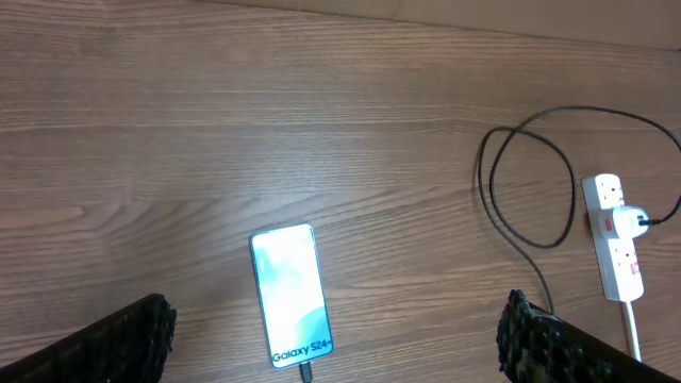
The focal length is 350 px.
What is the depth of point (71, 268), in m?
0.357
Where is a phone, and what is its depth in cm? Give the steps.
Position in the image: (282, 248)
Opposite edges: (279, 228), (303, 361)
Size in pixels = √((303 − 279)² + (361 − 228)²) = 135 px
Physical size ≈ 15.8 cm
Distance = focal length × physical size / size in pixels = 350 × 15.8 / 135 = 41.0 cm
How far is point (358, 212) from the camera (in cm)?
46.0
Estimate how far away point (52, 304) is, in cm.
34.8
